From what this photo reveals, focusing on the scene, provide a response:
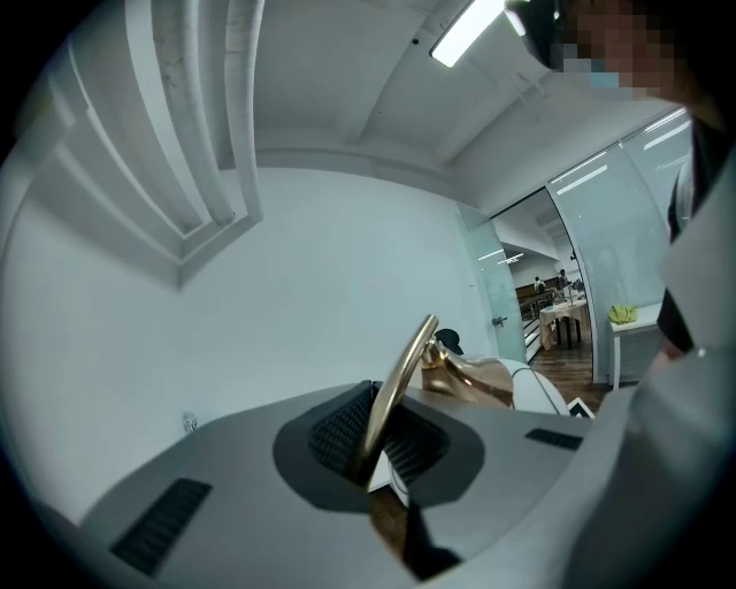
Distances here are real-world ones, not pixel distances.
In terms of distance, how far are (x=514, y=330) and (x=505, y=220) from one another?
5.699 feet

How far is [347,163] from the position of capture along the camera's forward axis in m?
1.17

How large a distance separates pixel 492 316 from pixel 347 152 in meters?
2.05

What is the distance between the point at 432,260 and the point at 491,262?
0.94m

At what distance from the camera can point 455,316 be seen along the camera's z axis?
4.388 feet

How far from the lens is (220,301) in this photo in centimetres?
70.9

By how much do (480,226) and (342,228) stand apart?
1708mm

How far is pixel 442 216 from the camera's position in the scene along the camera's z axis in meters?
1.50

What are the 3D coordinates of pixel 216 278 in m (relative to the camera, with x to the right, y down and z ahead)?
(-0.779, -0.078, 0.716)

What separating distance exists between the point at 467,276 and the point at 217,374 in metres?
1.94

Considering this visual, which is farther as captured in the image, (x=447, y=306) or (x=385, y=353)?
(x=447, y=306)

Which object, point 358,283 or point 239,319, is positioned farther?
point 358,283

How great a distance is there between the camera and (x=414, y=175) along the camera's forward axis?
1.48 metres

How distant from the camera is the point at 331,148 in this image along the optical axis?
113.9cm

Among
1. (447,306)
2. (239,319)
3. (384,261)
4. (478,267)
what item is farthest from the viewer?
(478,267)

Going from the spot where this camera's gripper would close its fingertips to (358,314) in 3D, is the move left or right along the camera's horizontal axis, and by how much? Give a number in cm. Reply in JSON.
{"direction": "left", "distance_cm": 7.4}

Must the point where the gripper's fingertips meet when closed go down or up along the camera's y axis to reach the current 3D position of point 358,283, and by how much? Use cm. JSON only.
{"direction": "up", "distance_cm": 11.7}

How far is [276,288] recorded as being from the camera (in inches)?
33.07

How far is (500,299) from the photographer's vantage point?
165.3 cm

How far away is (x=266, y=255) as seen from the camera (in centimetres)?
84.1

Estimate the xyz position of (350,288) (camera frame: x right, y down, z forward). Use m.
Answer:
(-0.114, -0.035, 1.008)

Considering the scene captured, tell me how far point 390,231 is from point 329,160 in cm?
73.1

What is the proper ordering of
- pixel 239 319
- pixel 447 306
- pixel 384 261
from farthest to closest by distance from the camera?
pixel 447 306 → pixel 384 261 → pixel 239 319

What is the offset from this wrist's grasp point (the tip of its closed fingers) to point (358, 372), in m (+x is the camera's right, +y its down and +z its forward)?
(-0.073, 0.391, 0.827)

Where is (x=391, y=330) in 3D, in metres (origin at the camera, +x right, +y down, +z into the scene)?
(0.138, 0.231, 1.072)

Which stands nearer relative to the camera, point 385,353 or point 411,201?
point 385,353

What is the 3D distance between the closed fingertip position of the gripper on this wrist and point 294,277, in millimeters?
890
